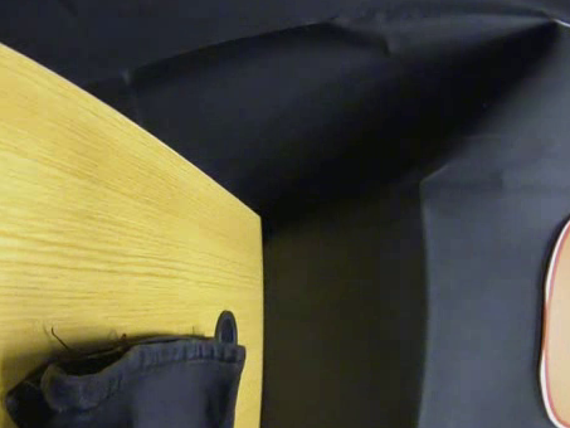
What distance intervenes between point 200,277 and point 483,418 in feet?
1.21

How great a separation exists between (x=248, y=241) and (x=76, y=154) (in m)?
0.29

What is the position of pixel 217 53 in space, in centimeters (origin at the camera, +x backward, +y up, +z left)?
(-51.0, 25.1, 7.3)

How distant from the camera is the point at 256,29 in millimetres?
493

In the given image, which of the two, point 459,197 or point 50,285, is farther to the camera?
point 459,197

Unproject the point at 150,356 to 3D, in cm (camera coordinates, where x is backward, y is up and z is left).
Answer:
(-17.5, -7.8, 6.3)

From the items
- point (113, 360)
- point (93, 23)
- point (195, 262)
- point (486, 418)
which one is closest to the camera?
point (113, 360)

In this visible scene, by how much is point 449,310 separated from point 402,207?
0.14m

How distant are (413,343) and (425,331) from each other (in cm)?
2.0

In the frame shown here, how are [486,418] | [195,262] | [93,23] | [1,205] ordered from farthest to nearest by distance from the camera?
[93,23]
[486,418]
[195,262]
[1,205]

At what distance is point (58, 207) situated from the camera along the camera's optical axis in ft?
0.50

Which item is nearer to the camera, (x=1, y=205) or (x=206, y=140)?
(x=1, y=205)

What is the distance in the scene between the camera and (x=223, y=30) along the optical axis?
1.613ft

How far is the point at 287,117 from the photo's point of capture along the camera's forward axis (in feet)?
1.66

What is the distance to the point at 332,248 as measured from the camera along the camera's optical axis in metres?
0.47

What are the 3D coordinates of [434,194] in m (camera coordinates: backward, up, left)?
(-0.437, 0.032, -0.170)

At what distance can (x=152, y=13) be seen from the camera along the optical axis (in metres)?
0.46

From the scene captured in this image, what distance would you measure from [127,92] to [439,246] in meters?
0.47

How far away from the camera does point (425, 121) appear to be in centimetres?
46.1

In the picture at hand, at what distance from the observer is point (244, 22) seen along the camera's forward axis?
1.594ft

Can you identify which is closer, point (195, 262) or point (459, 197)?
point (195, 262)

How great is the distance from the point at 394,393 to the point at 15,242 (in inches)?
16.40

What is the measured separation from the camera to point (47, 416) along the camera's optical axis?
0.360ft
